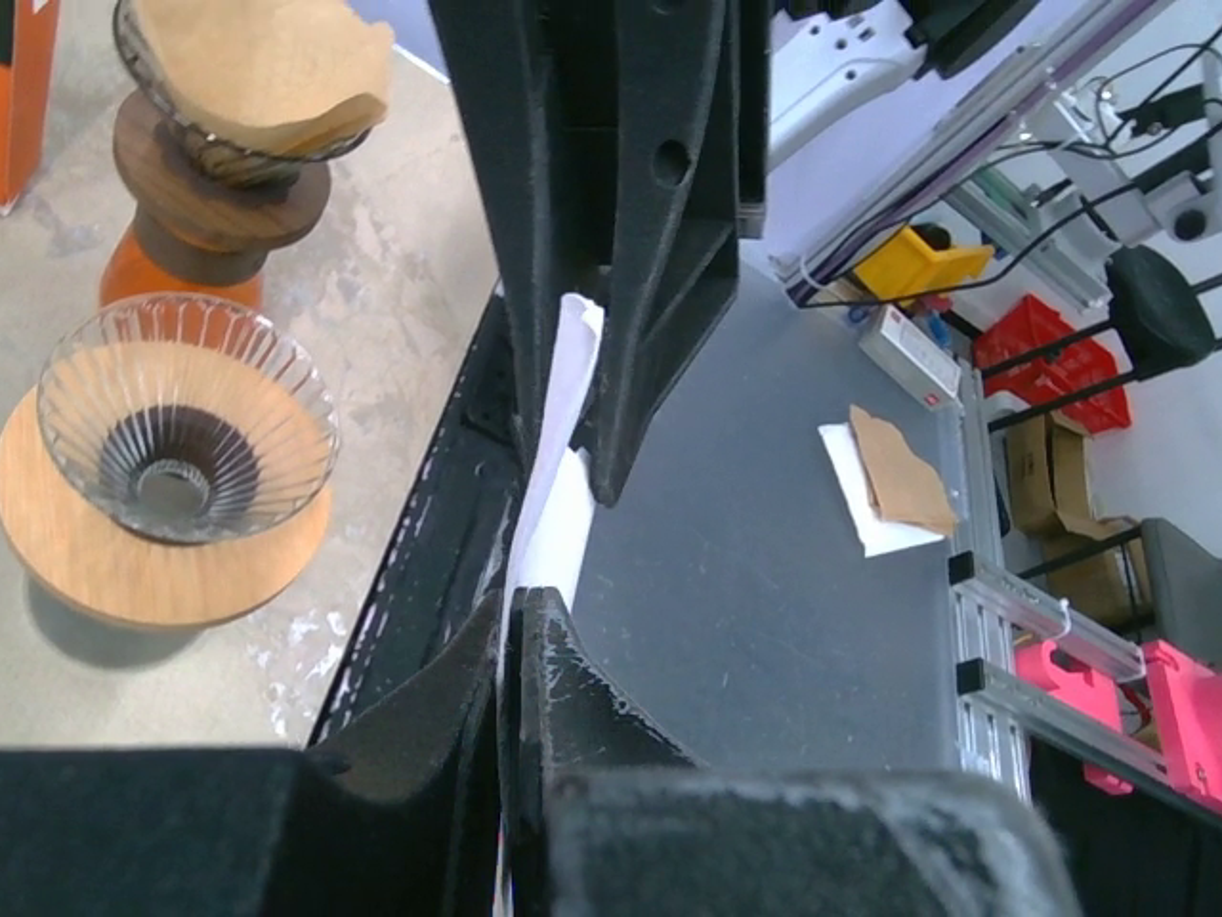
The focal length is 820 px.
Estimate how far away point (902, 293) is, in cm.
89.4
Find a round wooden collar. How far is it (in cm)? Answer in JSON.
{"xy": [149, 583], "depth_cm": 29.4}
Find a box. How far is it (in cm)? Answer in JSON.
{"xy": [898, 344], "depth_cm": 87.0}
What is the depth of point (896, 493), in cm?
75.8
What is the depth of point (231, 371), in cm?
31.5
